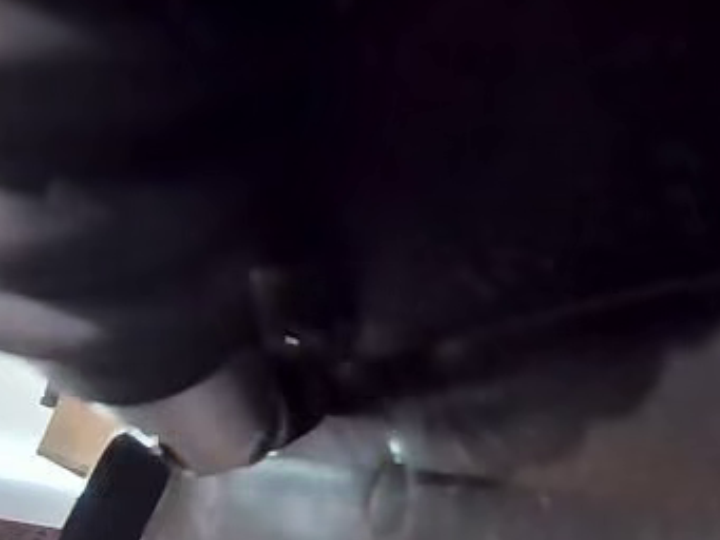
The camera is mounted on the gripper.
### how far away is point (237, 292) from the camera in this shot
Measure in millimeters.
74 mm

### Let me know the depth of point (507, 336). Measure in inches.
3.3 in

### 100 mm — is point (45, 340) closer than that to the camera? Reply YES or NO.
YES

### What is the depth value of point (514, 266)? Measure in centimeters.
8.0 cm

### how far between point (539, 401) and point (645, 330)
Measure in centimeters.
1.5 cm

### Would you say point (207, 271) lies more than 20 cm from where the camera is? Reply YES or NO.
NO

